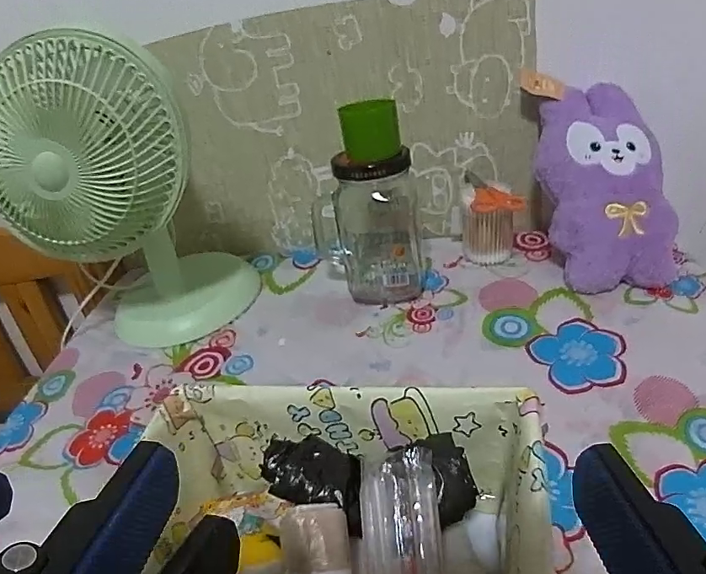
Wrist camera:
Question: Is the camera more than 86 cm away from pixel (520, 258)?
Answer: No.

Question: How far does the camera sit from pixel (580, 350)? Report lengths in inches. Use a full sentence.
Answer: In camera coordinates, pixel (580, 350) has a depth of 15.5 in.

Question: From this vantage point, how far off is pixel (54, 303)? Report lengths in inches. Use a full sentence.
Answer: Seen from the camera, pixel (54, 303) lies at a depth of 27.7 in.

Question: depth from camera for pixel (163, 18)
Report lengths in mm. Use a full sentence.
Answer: Measured from the camera, pixel (163, 18) is 505 mm away.

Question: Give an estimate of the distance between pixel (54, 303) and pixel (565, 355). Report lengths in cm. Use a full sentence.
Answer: From pixel (54, 303) to pixel (565, 355) it is 70.3 cm.

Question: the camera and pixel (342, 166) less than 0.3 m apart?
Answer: No.

